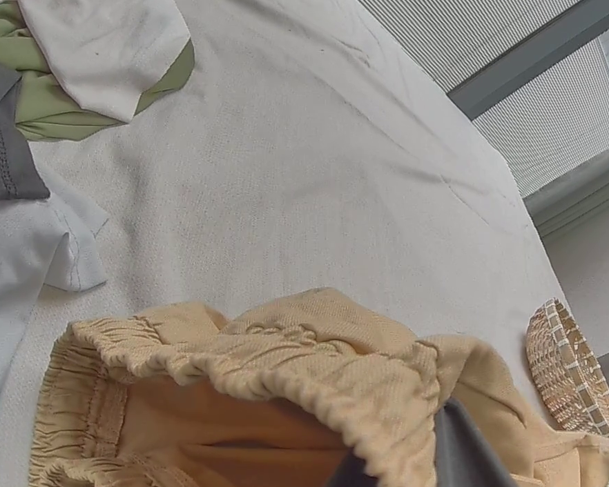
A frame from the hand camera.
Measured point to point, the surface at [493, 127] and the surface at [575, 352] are 108.8 cm apart.
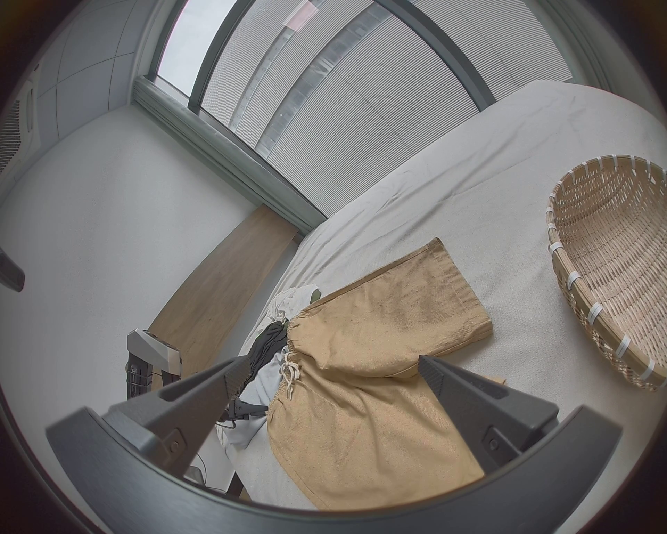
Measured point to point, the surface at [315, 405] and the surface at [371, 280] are 30.4 cm apart.
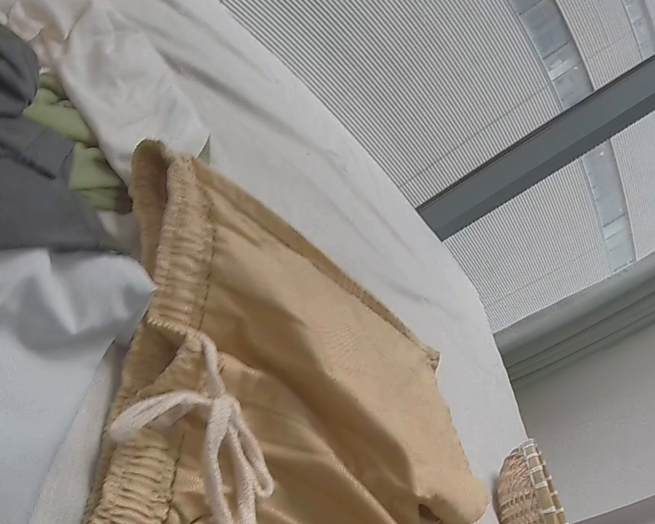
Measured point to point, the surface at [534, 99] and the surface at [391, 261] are 108.5 cm apart.
